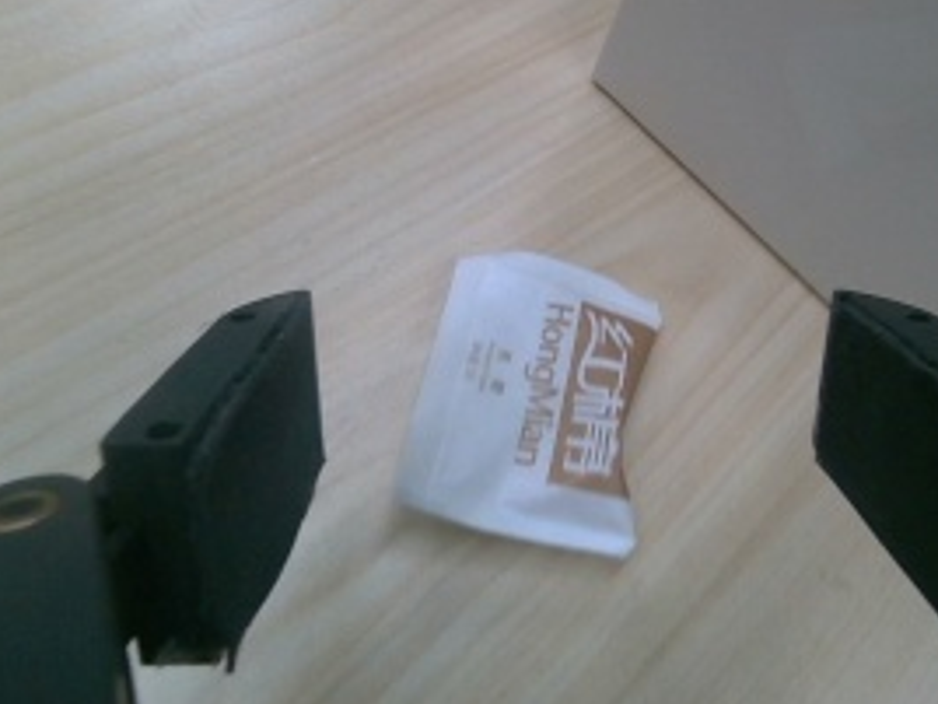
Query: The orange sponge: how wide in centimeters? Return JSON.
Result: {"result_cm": null}
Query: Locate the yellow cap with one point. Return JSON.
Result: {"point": null}
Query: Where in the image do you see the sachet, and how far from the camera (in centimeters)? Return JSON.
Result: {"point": [537, 401], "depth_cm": 16.1}
